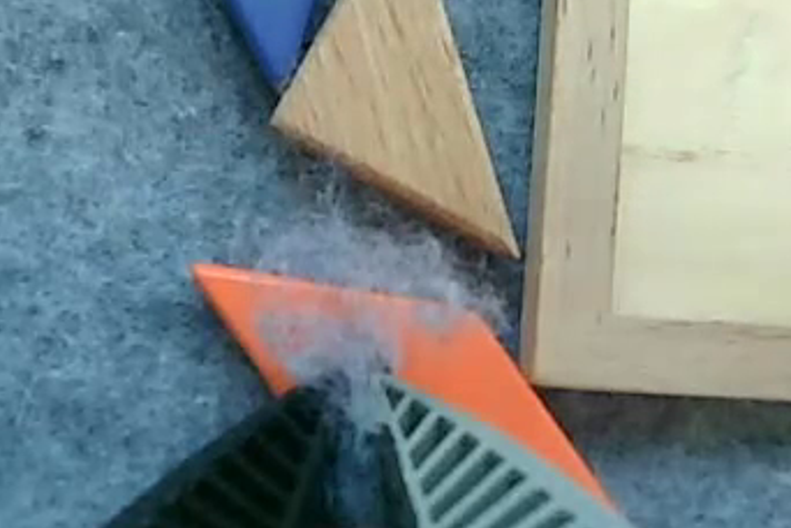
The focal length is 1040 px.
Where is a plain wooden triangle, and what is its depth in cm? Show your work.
Pixel: (392, 110)
Edge pixels: (275, 129), (463, 71)
Size in pixels = sqrt((463 - 275)^2 + (129 - 71)^2) = 197 px
Actual size ≈ 2.4 cm
Depth = focal length * actual size / size in pixels = 1040 * 2.4 / 197 = 12.7 cm
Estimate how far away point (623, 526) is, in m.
0.09
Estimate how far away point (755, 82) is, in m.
0.14
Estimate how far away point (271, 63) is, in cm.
12.4
